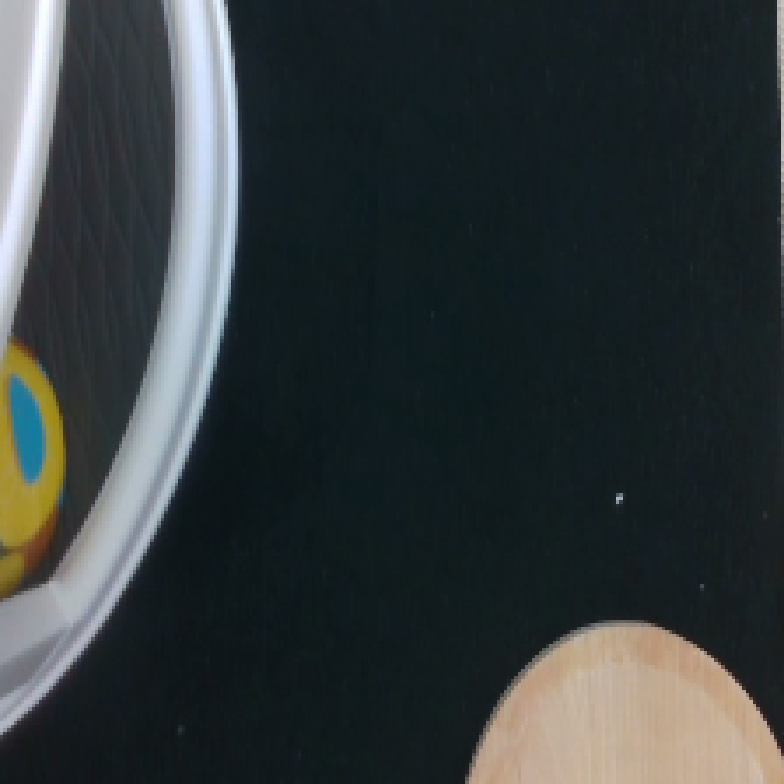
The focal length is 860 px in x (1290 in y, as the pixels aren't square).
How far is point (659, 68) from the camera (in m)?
0.305
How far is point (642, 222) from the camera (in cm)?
30.5
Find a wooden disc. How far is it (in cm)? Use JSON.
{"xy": [631, 719], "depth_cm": 30.3}
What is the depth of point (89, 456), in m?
0.298
